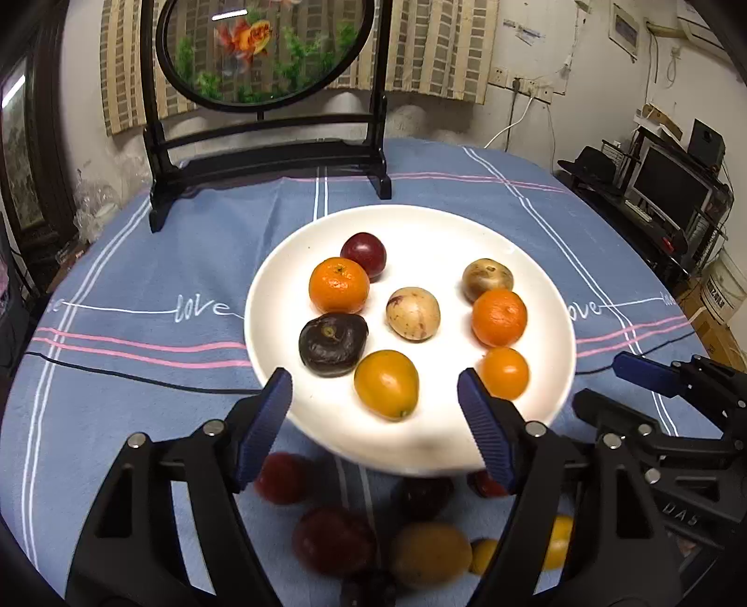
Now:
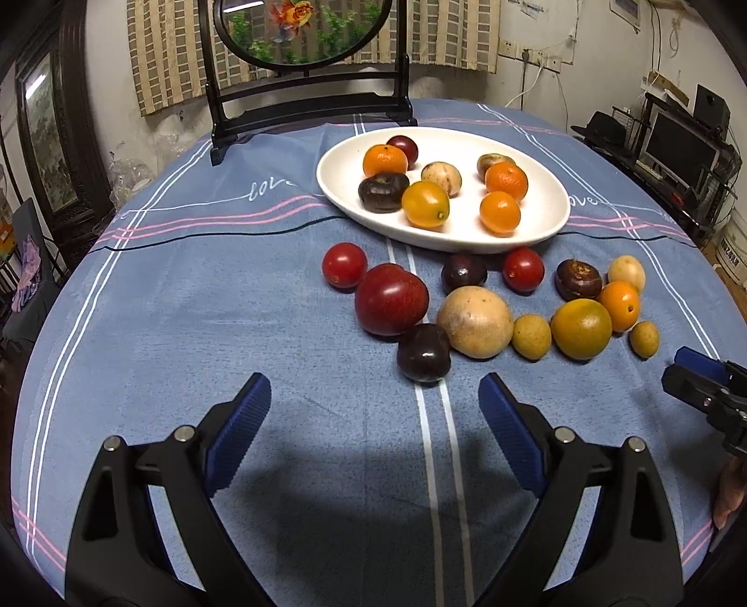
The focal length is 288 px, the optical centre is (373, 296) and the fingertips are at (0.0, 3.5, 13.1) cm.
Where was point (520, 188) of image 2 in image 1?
[517, 330]
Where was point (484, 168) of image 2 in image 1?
[472, 289]
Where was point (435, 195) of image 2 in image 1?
[399, 377]
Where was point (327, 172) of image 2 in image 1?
[265, 291]
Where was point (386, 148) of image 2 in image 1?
[341, 269]
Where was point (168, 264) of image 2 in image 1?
[96, 409]
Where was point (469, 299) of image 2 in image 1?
[422, 558]
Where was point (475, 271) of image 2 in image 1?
[437, 499]
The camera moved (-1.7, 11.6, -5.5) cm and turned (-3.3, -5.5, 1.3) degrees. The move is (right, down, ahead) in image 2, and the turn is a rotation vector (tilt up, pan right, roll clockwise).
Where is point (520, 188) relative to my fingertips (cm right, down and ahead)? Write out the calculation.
Match in image 1: (517, 330)
Lens distortion: too large to triangulate
Estimated depth ≈ 23.5 cm
Right of the camera ≈ 14.1 cm
Down from the camera ≈ -10.3 cm
Offset = (right, down, depth) - fingertips = (14.1, -10.3, 23.5) - (0.0, 3.5, 13.1) = (14.1, -13.8, 10.4) cm
Between the fingers? no
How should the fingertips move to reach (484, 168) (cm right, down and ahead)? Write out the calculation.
Match in image 1: (472, 289)
Lens distortion: too large to triangulate
Estimated depth ≈ 27.1 cm
Right of the camera ≈ 11.9 cm
Down from the camera ≈ -13.8 cm
Offset = (right, down, depth) - fingertips = (11.9, -13.8, 27.1) - (0.0, 3.5, 13.1) = (11.9, -17.3, 14.0) cm
Between the fingers? no
